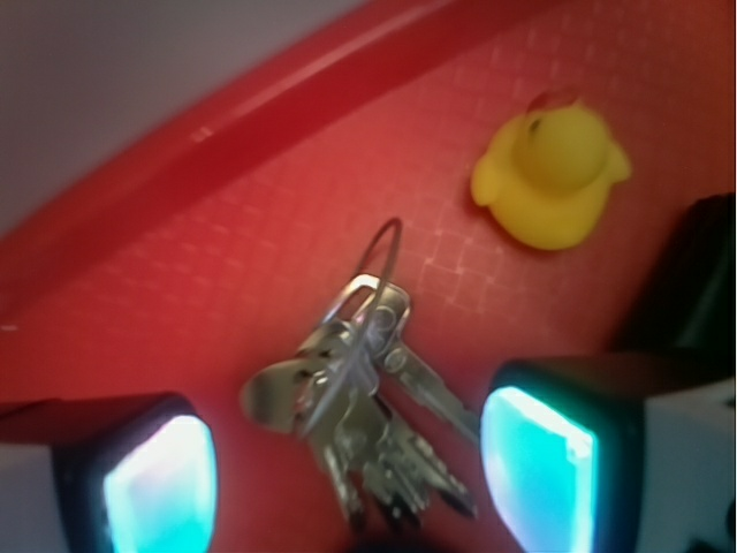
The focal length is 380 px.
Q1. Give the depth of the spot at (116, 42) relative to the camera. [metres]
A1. Looks like 0.123 m.

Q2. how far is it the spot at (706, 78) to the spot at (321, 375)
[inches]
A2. I'd say 5.3 in.

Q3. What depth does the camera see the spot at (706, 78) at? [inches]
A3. The camera is 3.7 in from the spot at (706, 78).

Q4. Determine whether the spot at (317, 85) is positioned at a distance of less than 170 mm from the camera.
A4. yes

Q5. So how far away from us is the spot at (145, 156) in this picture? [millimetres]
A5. 112 mm from the camera.

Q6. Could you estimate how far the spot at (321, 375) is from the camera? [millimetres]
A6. About 98 mm.

